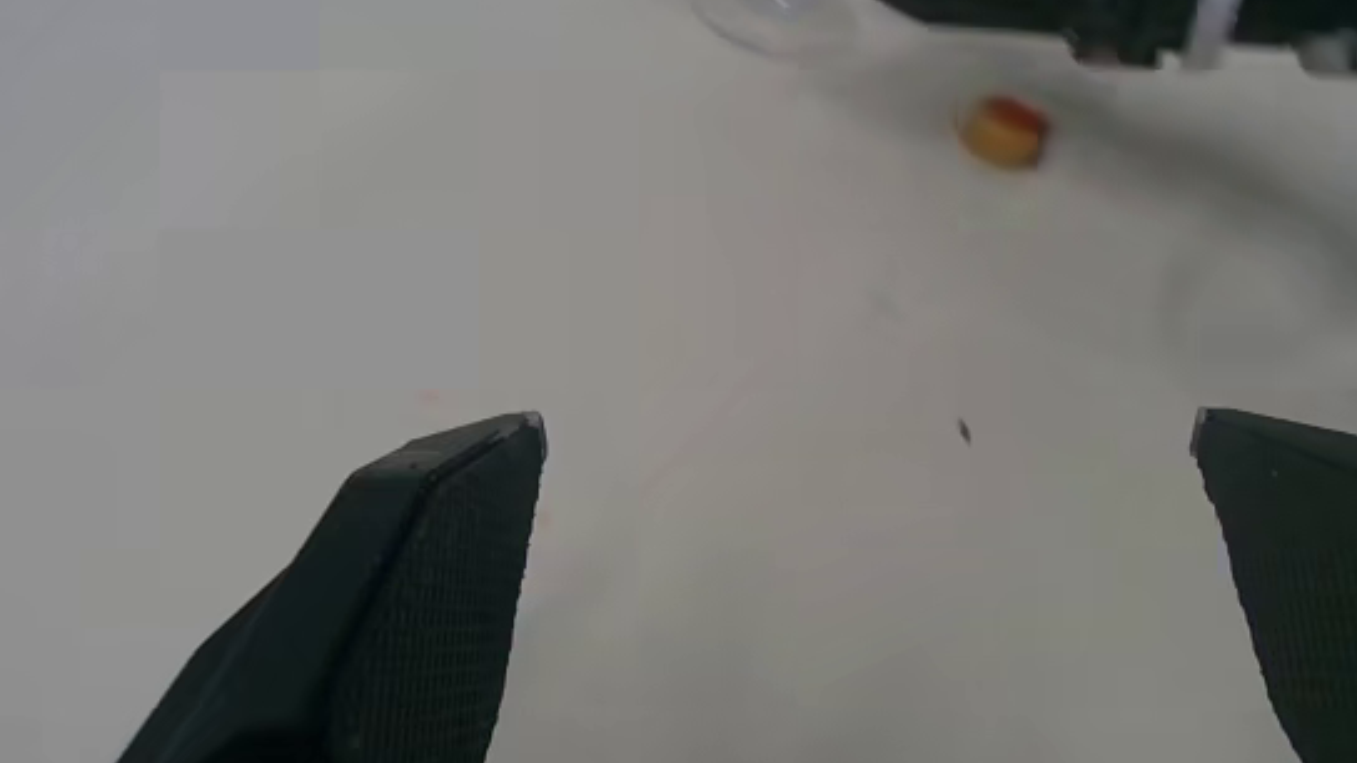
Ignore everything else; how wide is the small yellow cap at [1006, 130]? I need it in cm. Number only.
3.0
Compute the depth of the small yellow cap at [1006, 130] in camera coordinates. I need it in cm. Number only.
33.8
